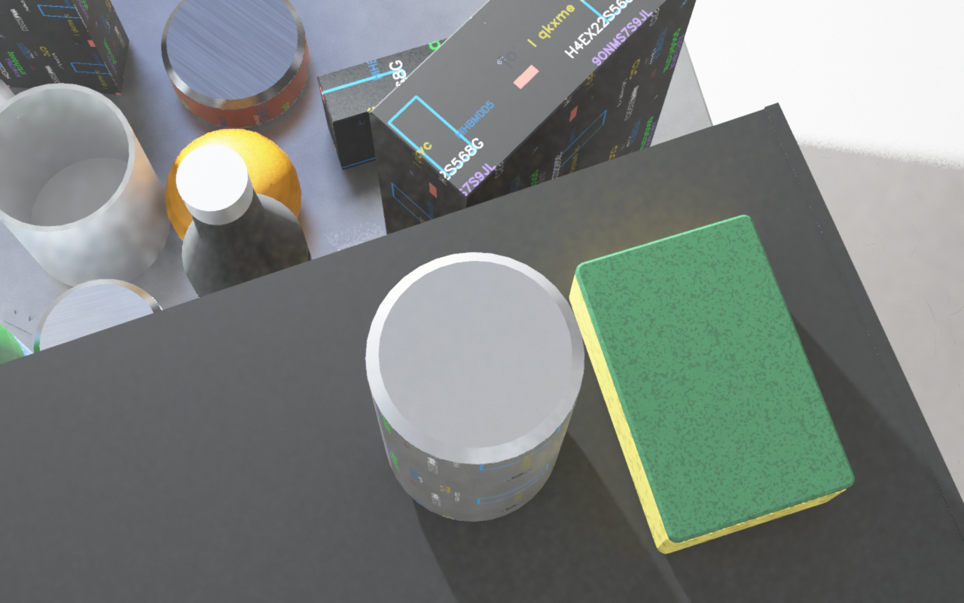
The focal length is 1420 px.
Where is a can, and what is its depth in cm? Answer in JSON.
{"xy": [236, 59], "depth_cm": 83.4}
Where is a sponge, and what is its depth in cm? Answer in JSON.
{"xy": [707, 384], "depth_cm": 51.3}
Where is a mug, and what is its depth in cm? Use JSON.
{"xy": [73, 180], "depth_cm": 84.3}
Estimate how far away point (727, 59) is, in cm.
179.4
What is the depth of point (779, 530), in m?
0.533
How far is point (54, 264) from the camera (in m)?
0.789
